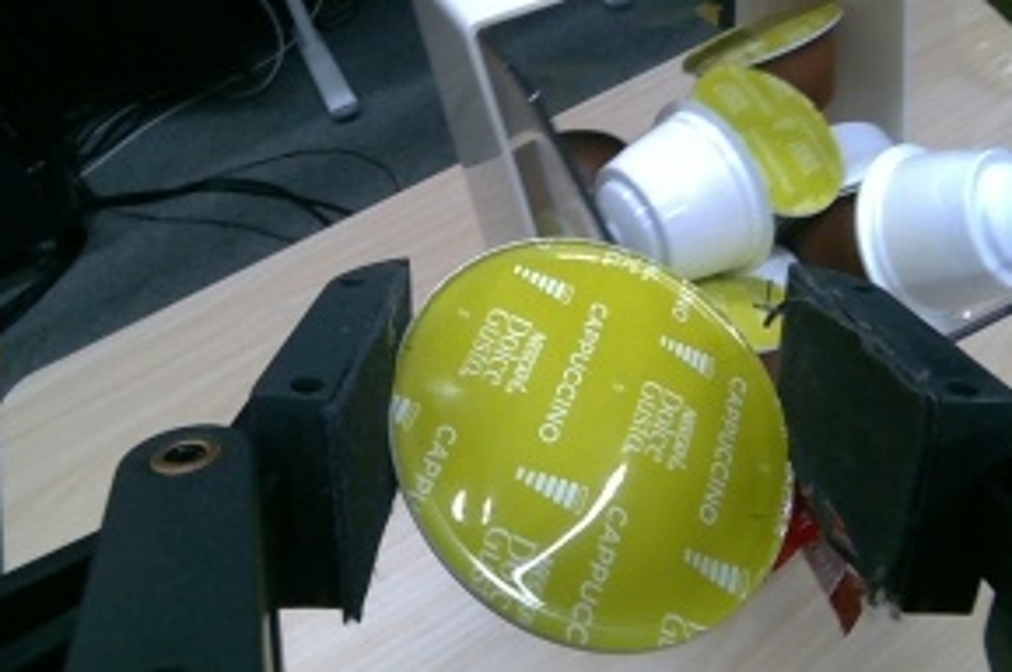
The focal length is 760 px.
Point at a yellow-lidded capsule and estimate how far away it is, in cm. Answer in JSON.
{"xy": [590, 449], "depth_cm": 8.9}
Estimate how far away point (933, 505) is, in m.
0.074
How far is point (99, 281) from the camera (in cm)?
155.4
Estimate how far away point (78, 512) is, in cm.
41.6
